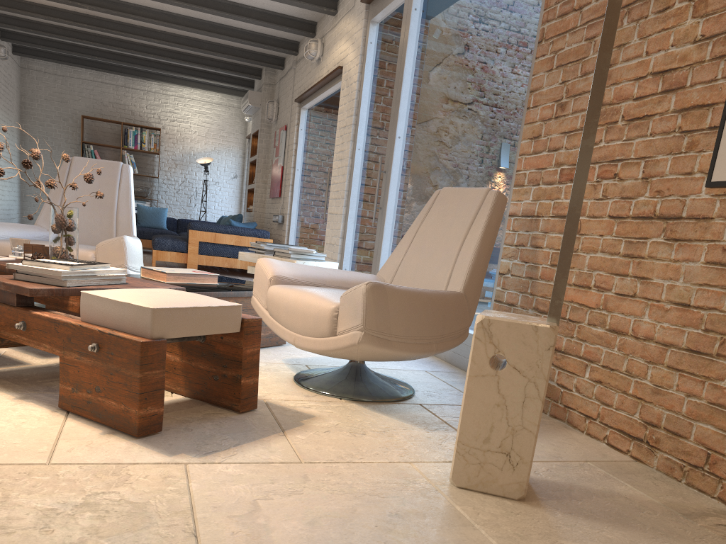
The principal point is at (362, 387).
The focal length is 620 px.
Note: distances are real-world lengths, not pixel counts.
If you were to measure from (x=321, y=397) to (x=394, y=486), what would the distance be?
0.95m

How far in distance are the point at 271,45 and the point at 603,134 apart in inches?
262

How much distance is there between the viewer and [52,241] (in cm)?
274

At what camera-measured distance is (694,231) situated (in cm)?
212

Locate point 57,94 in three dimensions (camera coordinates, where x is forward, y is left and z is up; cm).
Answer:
(1091, 539, 517)

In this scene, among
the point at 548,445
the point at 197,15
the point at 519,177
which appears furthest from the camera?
the point at 197,15

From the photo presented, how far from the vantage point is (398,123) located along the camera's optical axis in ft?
15.8

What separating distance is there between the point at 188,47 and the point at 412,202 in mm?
5637

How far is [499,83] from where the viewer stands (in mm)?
3524

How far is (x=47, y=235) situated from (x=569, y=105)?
334 cm

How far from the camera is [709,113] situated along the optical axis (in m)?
2.08

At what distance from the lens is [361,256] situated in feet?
18.6

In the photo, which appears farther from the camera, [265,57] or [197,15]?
[265,57]

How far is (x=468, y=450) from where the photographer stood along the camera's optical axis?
1808 mm

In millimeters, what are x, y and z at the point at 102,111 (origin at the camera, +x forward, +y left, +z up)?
(11192, 4718, 4994)

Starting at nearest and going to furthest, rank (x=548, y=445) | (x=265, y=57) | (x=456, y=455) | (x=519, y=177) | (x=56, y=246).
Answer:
(x=456, y=455) → (x=548, y=445) → (x=56, y=246) → (x=519, y=177) → (x=265, y=57)

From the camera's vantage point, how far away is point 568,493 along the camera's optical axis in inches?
75.2

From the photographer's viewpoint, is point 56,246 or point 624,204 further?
point 56,246

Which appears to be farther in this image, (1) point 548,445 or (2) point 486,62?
(2) point 486,62

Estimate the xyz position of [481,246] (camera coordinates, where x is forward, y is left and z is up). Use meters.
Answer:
(2.81, -0.54, 0.64)

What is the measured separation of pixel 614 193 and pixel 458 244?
0.70 m

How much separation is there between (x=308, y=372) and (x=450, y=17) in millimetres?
2806

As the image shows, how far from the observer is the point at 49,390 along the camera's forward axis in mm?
2291
